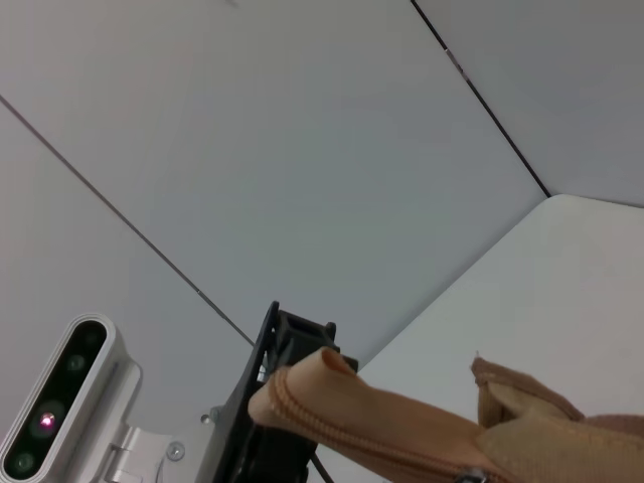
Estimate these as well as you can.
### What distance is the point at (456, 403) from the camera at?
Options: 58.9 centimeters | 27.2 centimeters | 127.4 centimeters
58.9 centimeters

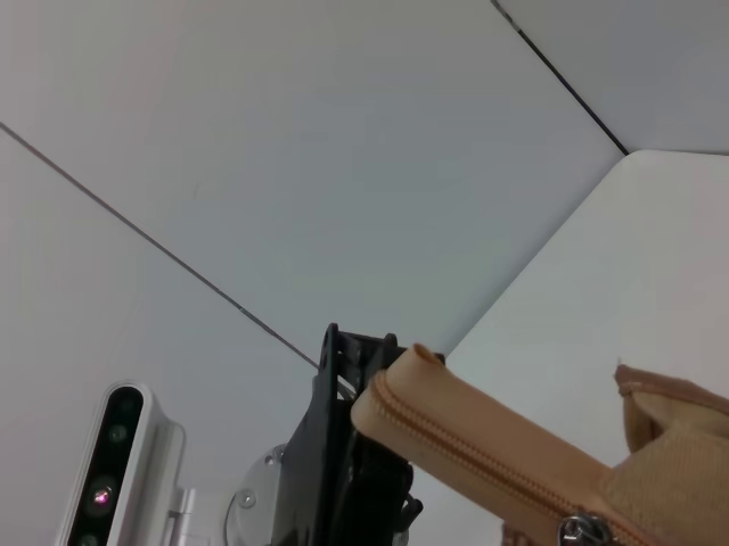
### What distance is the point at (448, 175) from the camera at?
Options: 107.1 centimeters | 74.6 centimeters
74.6 centimeters

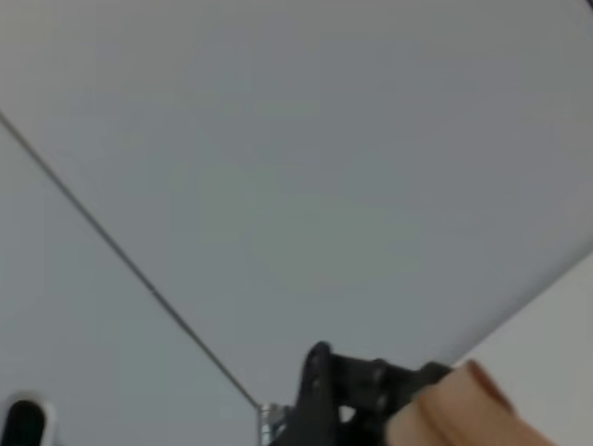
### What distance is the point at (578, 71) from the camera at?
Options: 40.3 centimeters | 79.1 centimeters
79.1 centimeters

